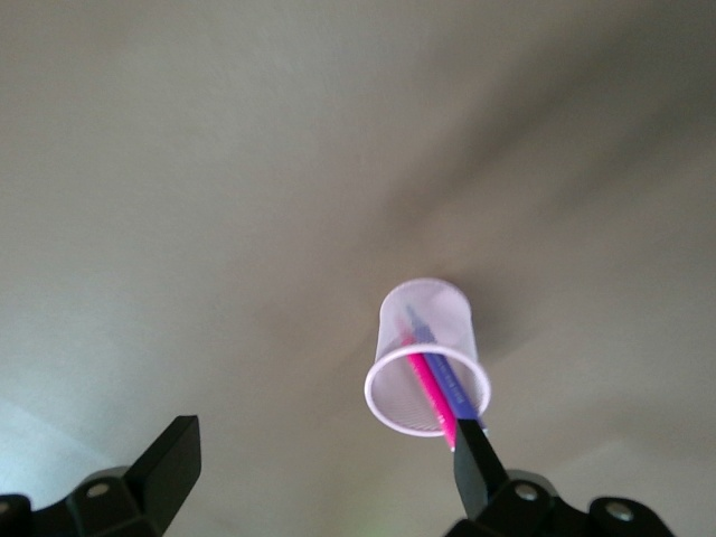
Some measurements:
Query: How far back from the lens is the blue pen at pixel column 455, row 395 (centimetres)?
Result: About 29.2 cm.
